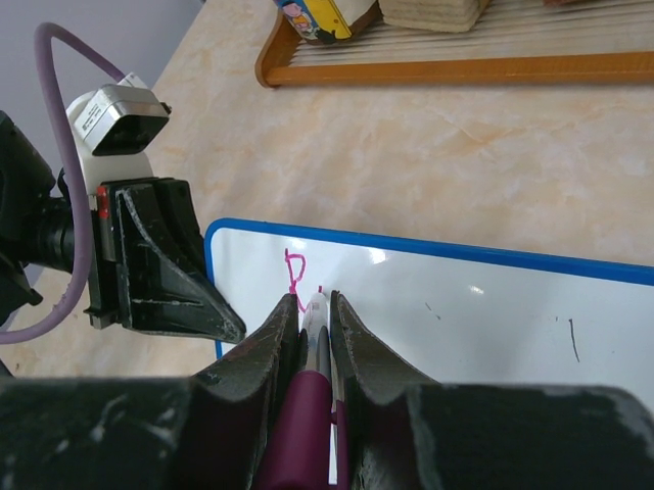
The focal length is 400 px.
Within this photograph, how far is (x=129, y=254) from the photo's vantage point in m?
0.259

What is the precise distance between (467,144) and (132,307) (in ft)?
0.988

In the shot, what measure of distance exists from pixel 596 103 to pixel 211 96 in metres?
0.478

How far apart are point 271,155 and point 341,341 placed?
40.1cm

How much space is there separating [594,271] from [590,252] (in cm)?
15.7

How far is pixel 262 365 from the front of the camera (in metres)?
0.084

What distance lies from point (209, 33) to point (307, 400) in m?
0.714

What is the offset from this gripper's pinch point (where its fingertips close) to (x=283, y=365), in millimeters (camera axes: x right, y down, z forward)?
(-6, 7, -57)

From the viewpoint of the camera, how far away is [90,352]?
48.9 cm

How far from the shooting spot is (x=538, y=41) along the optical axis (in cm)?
35.8

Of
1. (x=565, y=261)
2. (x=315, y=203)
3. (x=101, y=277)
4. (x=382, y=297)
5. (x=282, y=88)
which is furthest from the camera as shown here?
(x=282, y=88)

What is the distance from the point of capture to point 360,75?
422 millimetres

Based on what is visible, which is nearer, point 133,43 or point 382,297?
point 382,297

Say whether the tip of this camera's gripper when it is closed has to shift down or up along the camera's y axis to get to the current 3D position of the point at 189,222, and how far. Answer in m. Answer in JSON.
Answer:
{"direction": "up", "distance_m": 0.039}

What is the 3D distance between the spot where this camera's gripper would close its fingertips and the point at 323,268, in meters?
0.071

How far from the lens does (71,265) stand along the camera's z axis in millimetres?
282

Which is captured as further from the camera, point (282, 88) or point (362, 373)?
point (282, 88)

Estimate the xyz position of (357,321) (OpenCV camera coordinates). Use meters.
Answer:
(0.009, 0.021, 0.116)

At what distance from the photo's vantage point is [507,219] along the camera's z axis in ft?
1.030

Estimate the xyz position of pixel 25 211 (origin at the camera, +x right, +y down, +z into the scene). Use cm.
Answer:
(-21.2, -2.6, 27.7)

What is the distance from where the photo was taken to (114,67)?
270 millimetres

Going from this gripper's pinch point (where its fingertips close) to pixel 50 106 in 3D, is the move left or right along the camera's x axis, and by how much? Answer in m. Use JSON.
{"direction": "left", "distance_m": 0.124}

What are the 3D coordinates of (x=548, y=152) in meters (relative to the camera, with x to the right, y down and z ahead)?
(0.177, -0.077, 0.318)

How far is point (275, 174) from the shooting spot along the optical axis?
0.456 m

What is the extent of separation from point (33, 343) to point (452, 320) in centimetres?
60.4

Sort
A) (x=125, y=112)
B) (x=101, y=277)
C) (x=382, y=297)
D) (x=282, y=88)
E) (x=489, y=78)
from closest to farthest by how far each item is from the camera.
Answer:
(x=382, y=297) → (x=125, y=112) → (x=101, y=277) → (x=489, y=78) → (x=282, y=88)

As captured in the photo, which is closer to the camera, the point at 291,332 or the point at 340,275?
the point at 291,332
